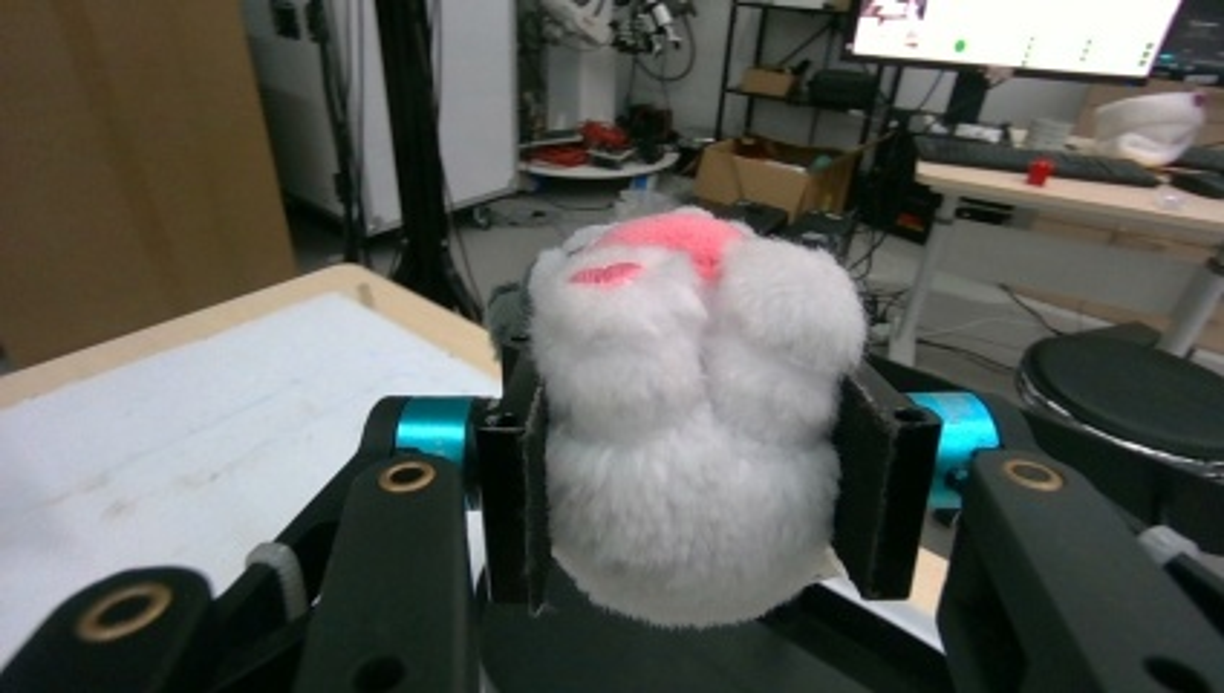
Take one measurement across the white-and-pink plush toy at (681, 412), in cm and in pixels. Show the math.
Actual size: about 4.0 cm
Opposite edges: (547, 404), (838, 423)
Size in the image = sqrt((838 - 547)^2 + (423 - 404)^2) = 292 px
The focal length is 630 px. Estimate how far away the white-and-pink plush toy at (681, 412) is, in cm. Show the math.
Distance from the camera = focal length * actual size / size in the image = 630 * 4.0 / 292 = 8.6 cm
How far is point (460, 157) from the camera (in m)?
2.40
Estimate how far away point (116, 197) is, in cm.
158.5
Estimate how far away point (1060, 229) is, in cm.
165.7
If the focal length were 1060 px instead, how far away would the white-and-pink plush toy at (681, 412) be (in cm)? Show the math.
Distance from the camera = focal length * actual size / size in the image = 1060 * 4.0 / 292 = 14.5 cm
